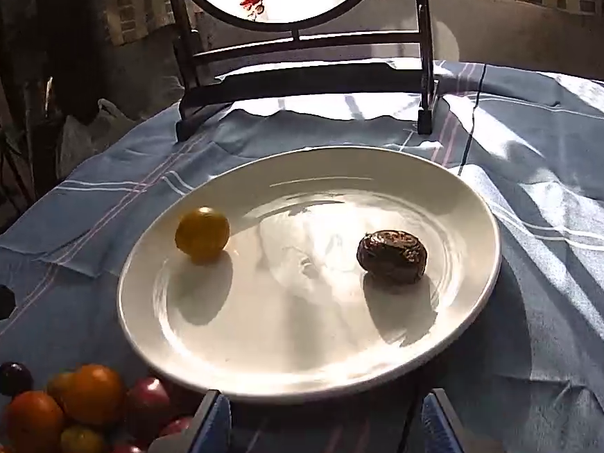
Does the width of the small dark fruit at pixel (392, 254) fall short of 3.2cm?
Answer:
no
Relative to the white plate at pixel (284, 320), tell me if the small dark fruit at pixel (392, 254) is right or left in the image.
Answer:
right
